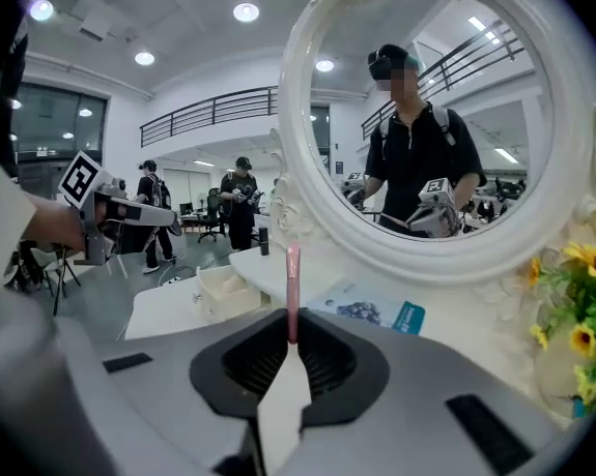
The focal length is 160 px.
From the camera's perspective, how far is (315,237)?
13.07 inches

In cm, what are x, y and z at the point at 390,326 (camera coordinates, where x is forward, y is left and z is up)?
(17.2, -11.9, -11.5)

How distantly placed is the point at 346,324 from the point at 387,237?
0.187 meters

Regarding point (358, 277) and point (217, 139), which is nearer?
point (358, 277)

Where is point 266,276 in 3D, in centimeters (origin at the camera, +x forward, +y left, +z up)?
(31.1, 6.3, -7.9)

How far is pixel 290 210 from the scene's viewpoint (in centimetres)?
35.4

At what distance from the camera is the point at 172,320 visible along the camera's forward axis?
0.888 ft

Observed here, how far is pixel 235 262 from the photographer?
0.371m

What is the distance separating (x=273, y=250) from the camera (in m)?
0.430

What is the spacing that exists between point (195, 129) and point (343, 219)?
4.948 m

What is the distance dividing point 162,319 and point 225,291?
16.6cm

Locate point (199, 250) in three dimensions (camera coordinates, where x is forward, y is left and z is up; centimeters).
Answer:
(274.8, 191.4, -26.2)

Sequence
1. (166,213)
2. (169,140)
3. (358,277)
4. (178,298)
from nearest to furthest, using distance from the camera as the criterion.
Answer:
(166,213) < (358,277) < (178,298) < (169,140)

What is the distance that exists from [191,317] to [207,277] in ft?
0.348

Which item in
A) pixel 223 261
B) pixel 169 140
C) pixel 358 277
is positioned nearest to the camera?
pixel 358 277

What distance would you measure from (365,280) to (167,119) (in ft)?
19.310

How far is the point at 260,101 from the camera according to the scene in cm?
302.8

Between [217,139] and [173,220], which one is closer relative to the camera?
[173,220]

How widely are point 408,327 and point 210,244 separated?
353.8 cm

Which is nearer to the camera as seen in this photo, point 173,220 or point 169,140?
point 173,220

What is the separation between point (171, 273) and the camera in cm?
191.7

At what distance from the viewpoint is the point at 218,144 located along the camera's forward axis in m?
3.432

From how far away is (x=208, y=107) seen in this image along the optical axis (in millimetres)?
2993
